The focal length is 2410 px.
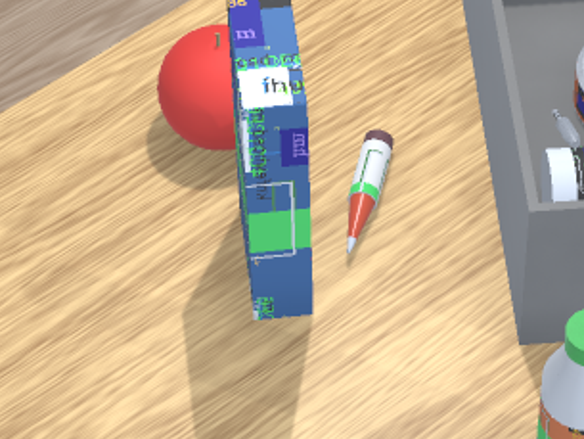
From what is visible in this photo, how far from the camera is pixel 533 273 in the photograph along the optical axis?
4.542 feet

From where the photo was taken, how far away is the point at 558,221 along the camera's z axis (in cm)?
135.2

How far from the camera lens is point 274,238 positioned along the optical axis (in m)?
1.396

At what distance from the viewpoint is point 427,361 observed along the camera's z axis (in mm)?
1428

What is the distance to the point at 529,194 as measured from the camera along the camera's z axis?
1352 mm

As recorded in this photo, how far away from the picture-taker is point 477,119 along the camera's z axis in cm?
155.7

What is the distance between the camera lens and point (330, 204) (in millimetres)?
1512

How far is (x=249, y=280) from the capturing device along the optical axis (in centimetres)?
145.6
